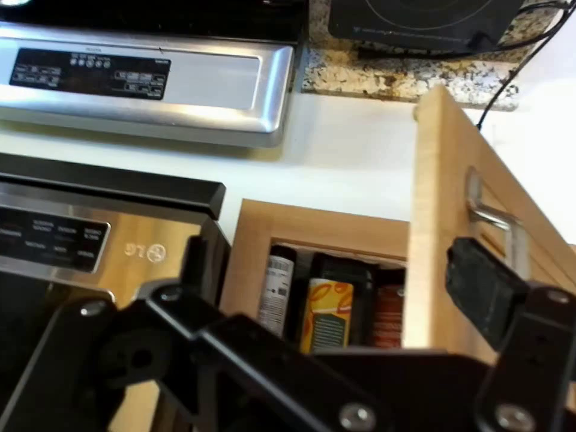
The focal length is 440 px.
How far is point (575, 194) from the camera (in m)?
0.758
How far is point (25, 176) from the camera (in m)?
0.474
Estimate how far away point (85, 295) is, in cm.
40.0
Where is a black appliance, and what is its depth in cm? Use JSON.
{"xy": [5, 234], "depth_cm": 44.0}
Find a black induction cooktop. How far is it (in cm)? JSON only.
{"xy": [250, 20], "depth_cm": 82.7}
